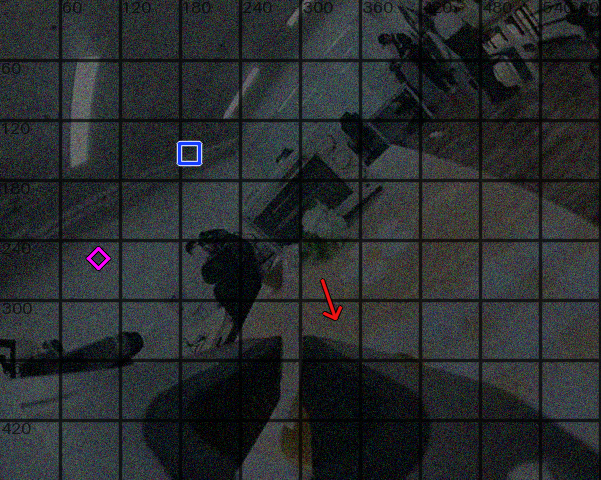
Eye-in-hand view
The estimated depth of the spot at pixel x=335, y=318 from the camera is 1.2 ft.
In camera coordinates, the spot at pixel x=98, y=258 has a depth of 7.6 ft.
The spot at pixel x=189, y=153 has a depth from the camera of 13.4 ft.
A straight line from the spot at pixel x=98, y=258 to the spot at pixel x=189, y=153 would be 9.1 ft long.
